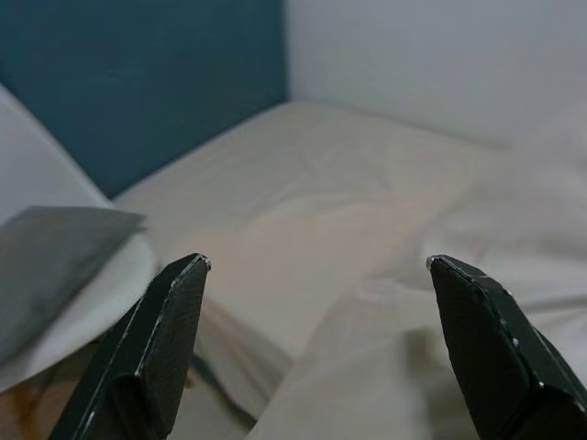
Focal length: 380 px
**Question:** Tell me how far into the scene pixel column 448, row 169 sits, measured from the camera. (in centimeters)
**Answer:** 90.5 cm

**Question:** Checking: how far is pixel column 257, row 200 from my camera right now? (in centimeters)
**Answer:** 86.9 cm

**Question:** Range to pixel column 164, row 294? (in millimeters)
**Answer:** 80 mm

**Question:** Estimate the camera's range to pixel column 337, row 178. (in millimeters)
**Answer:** 913 mm

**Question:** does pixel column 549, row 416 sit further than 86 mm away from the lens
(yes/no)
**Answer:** No

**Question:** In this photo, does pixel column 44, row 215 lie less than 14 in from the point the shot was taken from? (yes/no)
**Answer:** No

